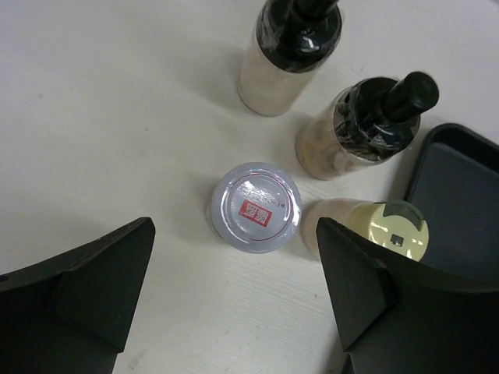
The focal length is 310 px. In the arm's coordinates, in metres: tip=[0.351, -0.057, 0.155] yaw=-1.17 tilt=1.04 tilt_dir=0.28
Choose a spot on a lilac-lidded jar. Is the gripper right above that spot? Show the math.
Lilac-lidded jar: pixel (256, 207)
Going straight down, the gripper lands at: (221, 227)
Gap right in the image ≈ 0.023 m
Gap up in the image ≈ 0.013 m
Image right, in the arm's axes = (cos(yaw), sin(yaw)) = (cos(-1.17), sin(-1.17)) = (0.390, -0.921)
Image up, in the arm's axes = (-sin(yaw), cos(yaw)) = (0.921, 0.390)
Move = gap right × image right + gap up × image up = 0.023 × (0.390, -0.921) + 0.013 × (0.921, 0.390) = (0.021, -0.016) m
Target = tip + move = (0.351, -0.057) + (0.021, -0.016) = (0.372, -0.073) m
Distance to move = √(0.021² + (-0.016)²) = 0.026 m
Lined up (within 0.02 m)? 0.026 ≥ 0.02, so no
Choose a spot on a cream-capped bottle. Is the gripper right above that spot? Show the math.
Cream-capped bottle: pixel (366, 230)
Going straight down, the gripper lands at: (221, 227)
Gap right in the image ≈ 0.097 m
Gap up in the image ≈ -0.002 m
Image right, in the arm's axes = (cos(yaw), sin(yaw)) = (cos(-1.17), sin(-1.17)) = (0.390, -0.921)
Image up, in the arm's axes = (-sin(yaw), cos(yaw)) = (0.921, 0.390)
Move = gap right × image right + gap up × image up = 0.097 × (0.390, -0.921) + (-0.002) × (0.921, 0.390) = (0.036, -0.090) m
Target = tip + move = (0.351, -0.057) + (0.036, -0.090) = (0.387, -0.147) m
Distance to move = √(0.036² + (-0.090)²) = 0.097 m
Lined up (within 0.02 m)? 0.097 ≥ 0.02, so no
